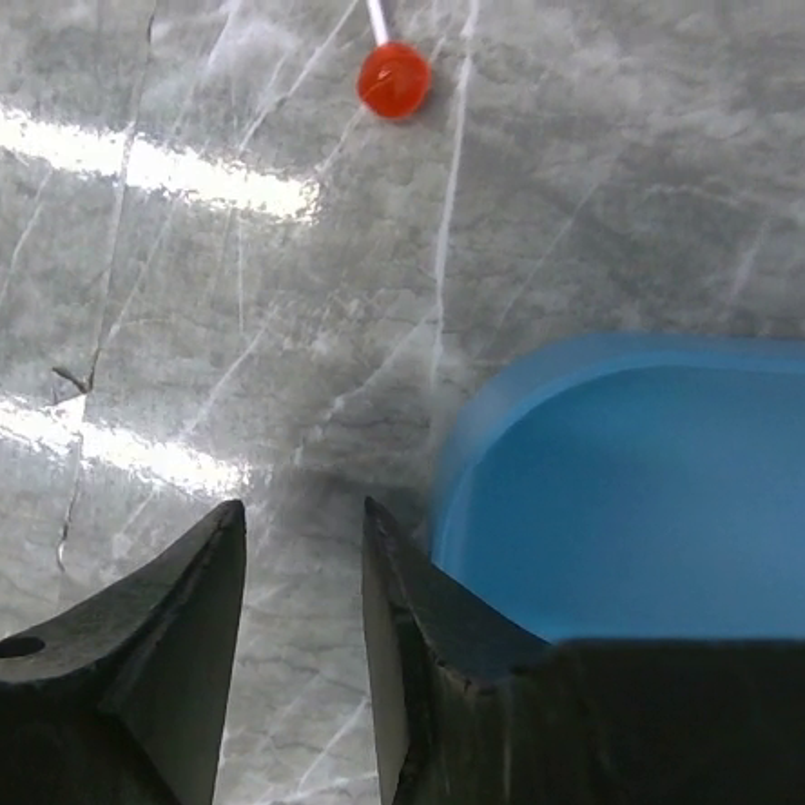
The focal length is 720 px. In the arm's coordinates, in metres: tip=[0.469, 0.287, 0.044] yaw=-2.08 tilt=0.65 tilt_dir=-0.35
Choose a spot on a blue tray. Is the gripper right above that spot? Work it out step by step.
Blue tray: at (640, 484)
Where the gripper would land: (316, 483)
Gap right in the image ≈ 0.075 m
Gap up in the image ≈ 0.003 m
Image right, in the arm's axes = (cos(yaw), sin(yaw)) = (cos(-2.08), sin(-2.08)) = (-0.487, -0.873)
Image up, in the arm's axes = (-sin(yaw), cos(yaw)) = (0.873, -0.487)
Move = gap right × image right + gap up × image up = 0.075 × (-0.487, -0.873) + 0.003 × (0.873, -0.487) = (-0.034, -0.067) m
Goal = tip + move = (0.469, 0.287) + (-0.034, -0.067) = (0.435, 0.220) m
Length of the move = √((-0.034)² + (-0.067)²) = 0.075 m
Lined up (within 0.02 m)? 0.075 ≥ 0.02, so no
